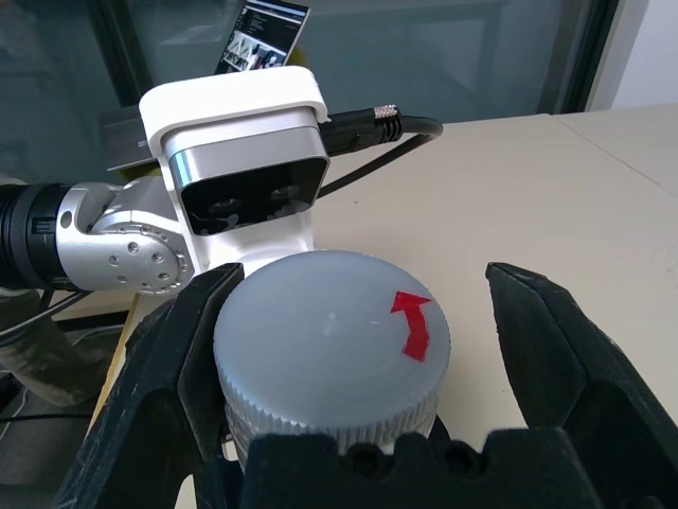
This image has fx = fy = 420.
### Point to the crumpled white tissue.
I don't see any crumpled white tissue in this image.

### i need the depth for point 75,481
That's 6.1 cm.

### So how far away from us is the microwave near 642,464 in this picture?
I can't tell, because I don't see any microwave.

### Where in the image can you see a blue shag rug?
I don't see a blue shag rug.

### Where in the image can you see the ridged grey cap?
331,351

